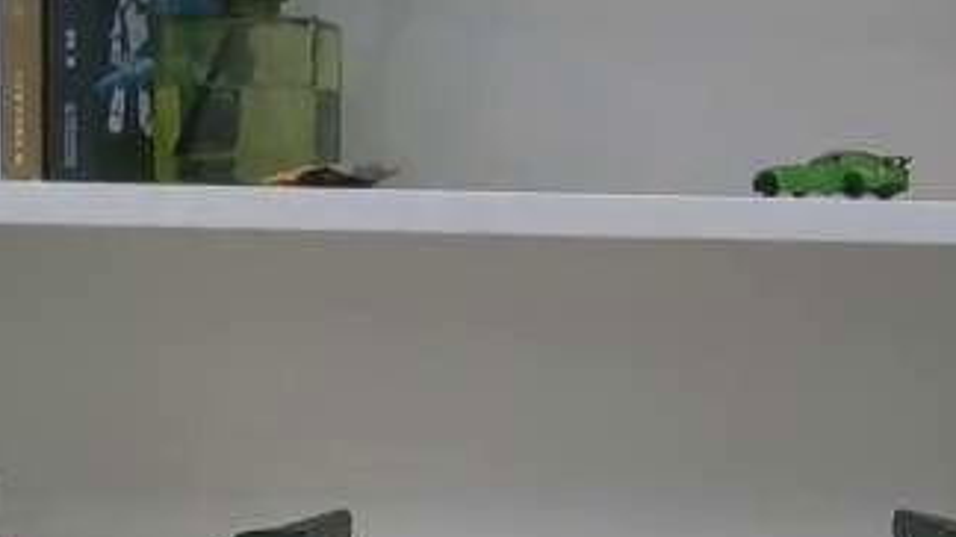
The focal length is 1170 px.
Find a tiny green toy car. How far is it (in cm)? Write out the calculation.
Pixel: (833, 169)
Edges: (756, 175), (910, 175)
Span in the image = 910 - 756 = 154 px
Physical span ≈ 7.9 cm
Depth = focal length · physical span / span in the image = 1170 · 7.9 / 154 = 60.0 cm
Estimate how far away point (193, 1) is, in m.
0.646
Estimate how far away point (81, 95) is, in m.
0.553
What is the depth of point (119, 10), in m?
0.576
